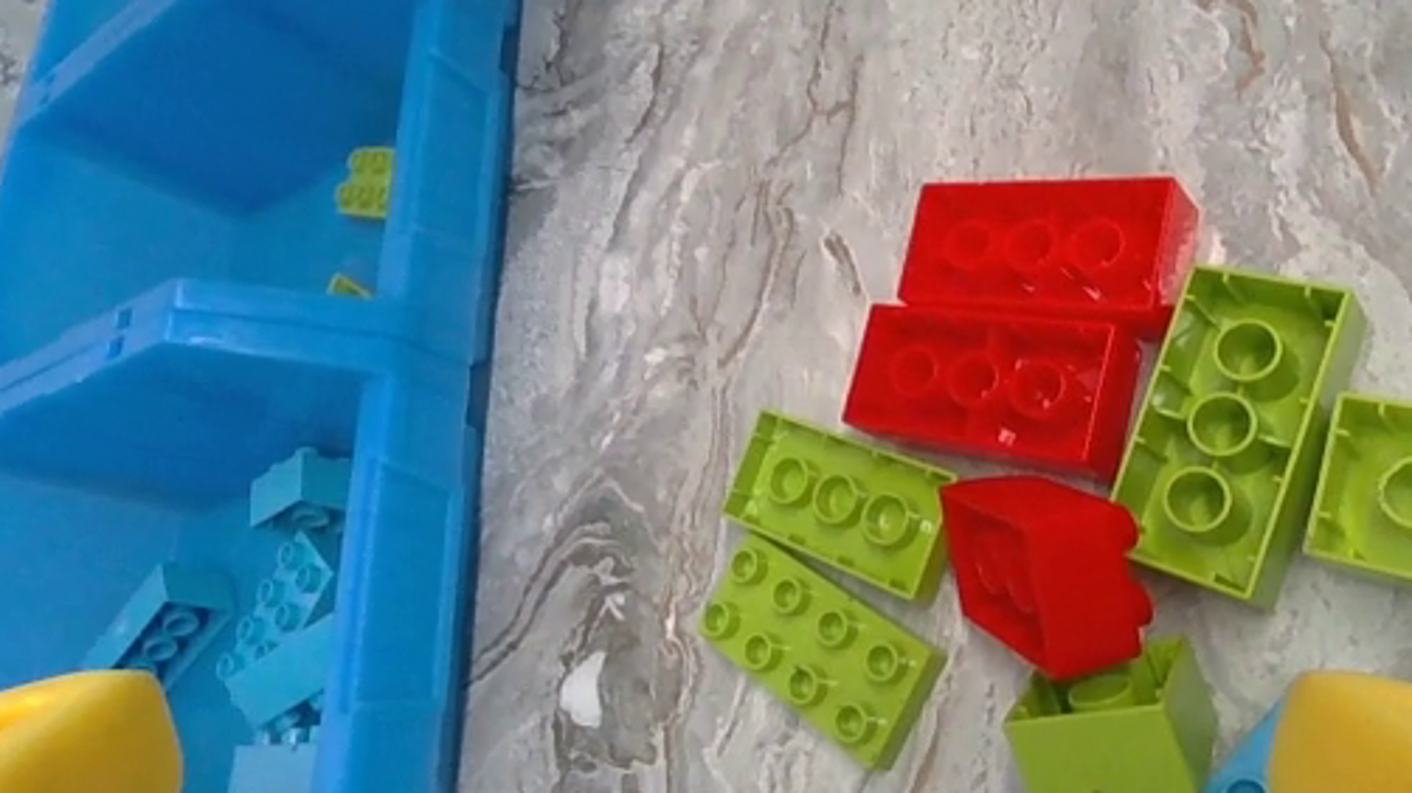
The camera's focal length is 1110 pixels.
Operator: I'm wondering whether the green brick @ (848,670) is less wide than 7 cm. (yes/no)
Robot: Yes.
Operator: How wide does the lime brick @ (831,496) measure? [centimeters]
Robot: 3.2
Operator: depth of the red lego @ (1042,248)
[centimeters]
Robot: 26.0
Operator: The green brick @ (848,670) — depth? [centimeters]
Robot: 26.7
